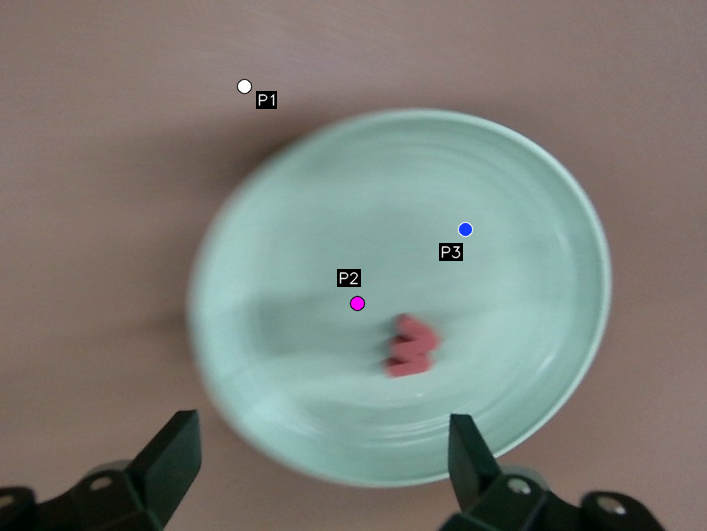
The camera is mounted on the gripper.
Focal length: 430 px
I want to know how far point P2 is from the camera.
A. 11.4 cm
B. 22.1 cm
B
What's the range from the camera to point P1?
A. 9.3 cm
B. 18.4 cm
B
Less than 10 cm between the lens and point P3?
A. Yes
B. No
B
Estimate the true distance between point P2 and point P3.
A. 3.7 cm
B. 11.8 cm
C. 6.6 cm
C
